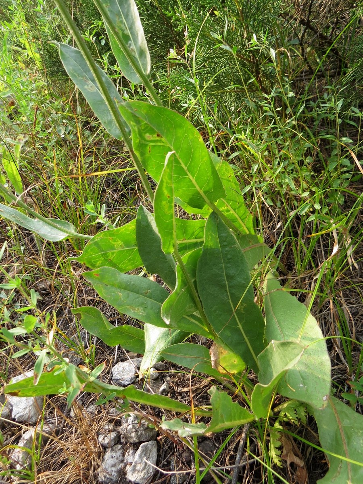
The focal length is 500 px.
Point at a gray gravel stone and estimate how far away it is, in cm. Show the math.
Position in the image: (25, 404)
Opposite edges: (20, 374), (28, 423)
Apparent size = sqrt((28 - 20)**2 + (423 - 374)**2) = 50 px
True size ~ 4.7 cm
Distance from the camera = focal length * true size / apparent size = 500 * 4.7 / 50 = 47.0 cm
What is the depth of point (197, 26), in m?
0.50
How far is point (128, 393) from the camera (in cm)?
38.2
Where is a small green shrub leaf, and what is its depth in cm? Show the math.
Position in the image: (230, 293)
Opposite edges: (209, 215), (254, 370)
Apparent size = sqrt((254 - 209)**2 + (370 - 215)**2) = 161 px
True size ~ 12.5 cm
Distance from the camera = focal length * true size / apparent size = 500 * 12.5 / 161 = 38.8 cm
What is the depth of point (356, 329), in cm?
43.9
